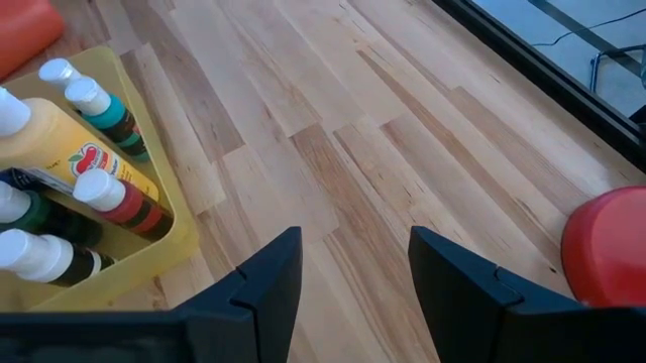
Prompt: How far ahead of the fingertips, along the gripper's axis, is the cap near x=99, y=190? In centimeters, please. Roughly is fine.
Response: 12 centimeters.

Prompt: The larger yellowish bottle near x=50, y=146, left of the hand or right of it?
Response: Left.

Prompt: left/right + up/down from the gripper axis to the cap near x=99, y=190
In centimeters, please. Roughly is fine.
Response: Left: 18 centimeters; down: 3 centimeters.

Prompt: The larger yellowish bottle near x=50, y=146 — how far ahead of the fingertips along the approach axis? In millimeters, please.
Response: 117 millimeters.

